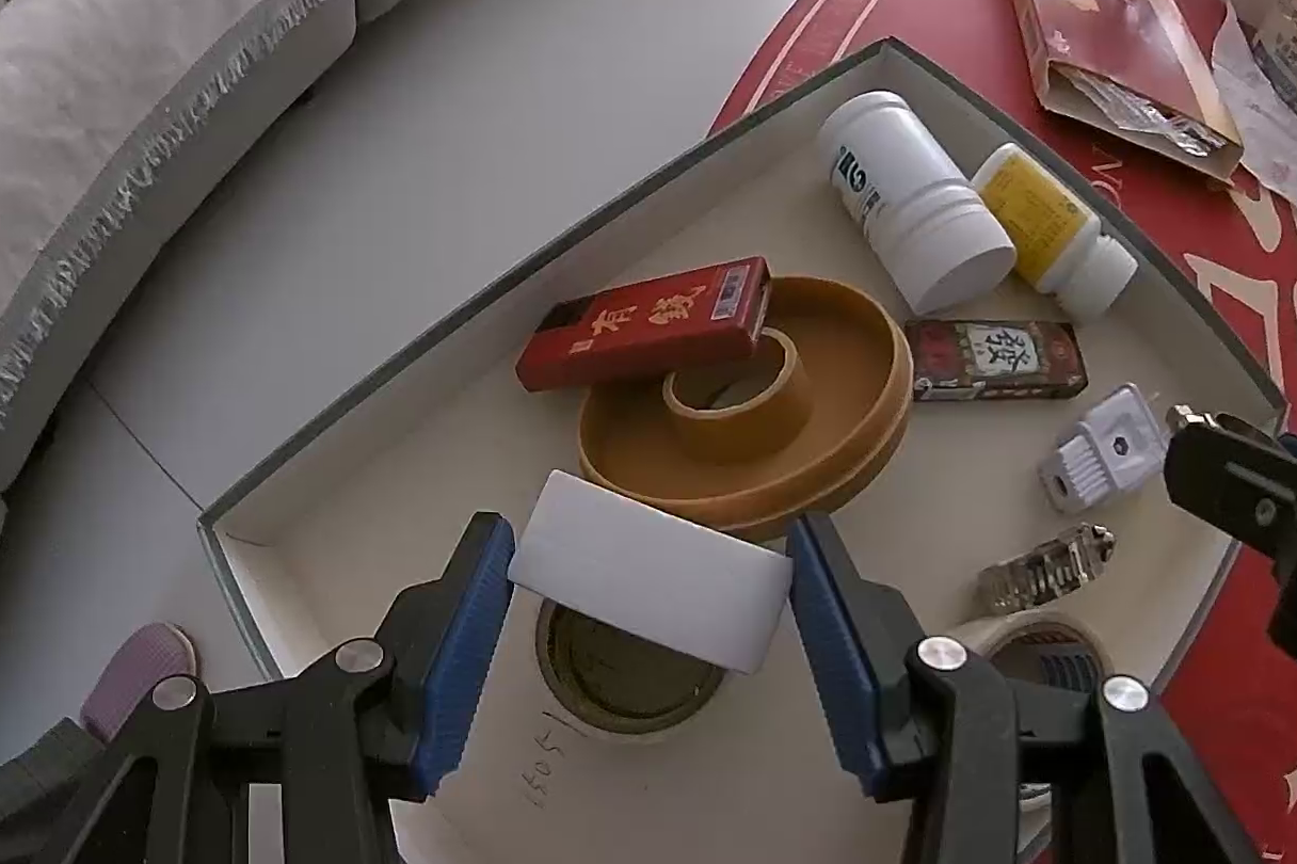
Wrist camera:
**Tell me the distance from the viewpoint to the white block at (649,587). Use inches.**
4.2 in

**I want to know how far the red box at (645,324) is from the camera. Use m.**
0.166 m

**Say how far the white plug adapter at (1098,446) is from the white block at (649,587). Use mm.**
143 mm

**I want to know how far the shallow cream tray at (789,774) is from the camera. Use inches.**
5.7 in

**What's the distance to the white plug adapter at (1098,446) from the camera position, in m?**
0.160 m

